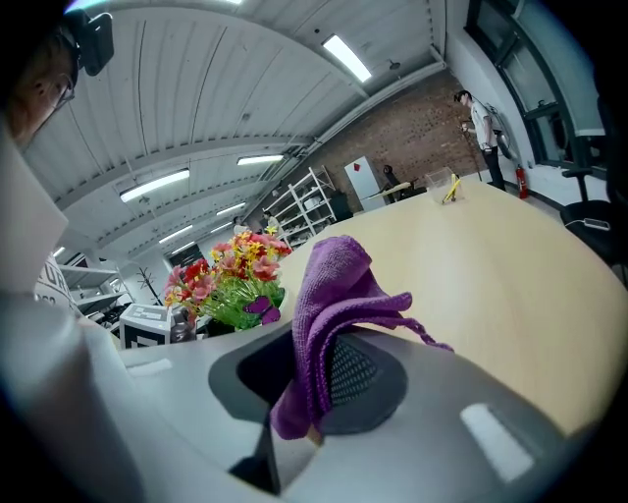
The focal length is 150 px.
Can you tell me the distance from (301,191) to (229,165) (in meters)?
2.429

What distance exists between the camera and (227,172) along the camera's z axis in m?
3.458

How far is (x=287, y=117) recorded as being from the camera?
249.5 cm

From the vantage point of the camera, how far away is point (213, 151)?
2.274 meters

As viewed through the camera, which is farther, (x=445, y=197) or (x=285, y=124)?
(x=285, y=124)

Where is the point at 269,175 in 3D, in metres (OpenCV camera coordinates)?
(-1.391, -2.505, 4.630)

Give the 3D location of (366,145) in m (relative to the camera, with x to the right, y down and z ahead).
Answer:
(1.404, -2.598, 3.159)

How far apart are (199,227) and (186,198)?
161.7 cm

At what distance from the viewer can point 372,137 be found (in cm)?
296.7

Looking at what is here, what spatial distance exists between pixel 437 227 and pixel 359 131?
4104 mm

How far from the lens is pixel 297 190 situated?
4895 mm

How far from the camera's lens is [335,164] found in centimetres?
391.2

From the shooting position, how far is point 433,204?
0.462 meters

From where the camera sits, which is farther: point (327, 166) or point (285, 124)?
point (327, 166)

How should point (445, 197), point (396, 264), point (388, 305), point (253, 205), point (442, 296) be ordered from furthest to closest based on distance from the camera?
point (253, 205) → point (445, 197) → point (396, 264) → point (442, 296) → point (388, 305)

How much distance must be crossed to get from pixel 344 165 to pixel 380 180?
1.096 meters

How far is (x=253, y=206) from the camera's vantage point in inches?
216.13

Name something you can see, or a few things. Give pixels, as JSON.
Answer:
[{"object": "purple cloth", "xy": [334, 286]}]
